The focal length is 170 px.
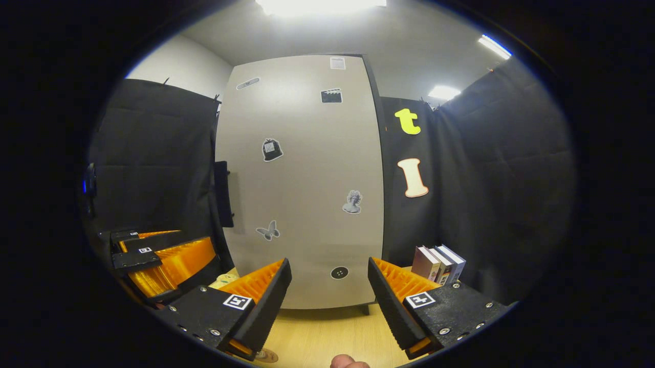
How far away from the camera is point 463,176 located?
0.720 meters

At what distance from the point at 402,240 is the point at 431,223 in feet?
0.730

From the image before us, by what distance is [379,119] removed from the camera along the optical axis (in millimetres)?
304

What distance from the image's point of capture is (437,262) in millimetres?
355

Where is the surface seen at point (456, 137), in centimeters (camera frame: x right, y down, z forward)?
(82.2, -36.7, 76.2)

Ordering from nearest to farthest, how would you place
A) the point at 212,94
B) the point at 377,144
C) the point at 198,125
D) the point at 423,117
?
the point at 377,144
the point at 198,125
the point at 212,94
the point at 423,117

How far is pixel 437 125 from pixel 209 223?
159.0cm

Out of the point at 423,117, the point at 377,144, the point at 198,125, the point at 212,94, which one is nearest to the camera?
the point at 377,144

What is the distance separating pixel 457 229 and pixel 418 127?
826 millimetres

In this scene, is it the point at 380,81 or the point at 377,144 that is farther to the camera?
the point at 380,81

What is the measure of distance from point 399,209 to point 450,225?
0.355 metres

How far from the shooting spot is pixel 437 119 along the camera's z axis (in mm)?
898

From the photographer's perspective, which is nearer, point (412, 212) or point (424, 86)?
point (412, 212)

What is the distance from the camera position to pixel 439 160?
2.904 feet

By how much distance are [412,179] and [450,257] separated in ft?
2.181

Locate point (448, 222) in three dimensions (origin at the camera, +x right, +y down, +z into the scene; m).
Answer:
(0.723, 0.233, 0.768)

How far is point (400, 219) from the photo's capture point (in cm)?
86.5

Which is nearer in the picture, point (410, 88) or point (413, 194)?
point (413, 194)

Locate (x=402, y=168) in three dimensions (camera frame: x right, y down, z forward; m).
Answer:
(0.463, -0.135, 0.940)

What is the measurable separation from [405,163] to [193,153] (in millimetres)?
1237

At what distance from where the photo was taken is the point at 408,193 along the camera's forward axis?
89.7cm

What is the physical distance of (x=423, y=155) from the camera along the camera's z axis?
0.938 metres

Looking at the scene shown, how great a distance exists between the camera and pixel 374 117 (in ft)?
0.994
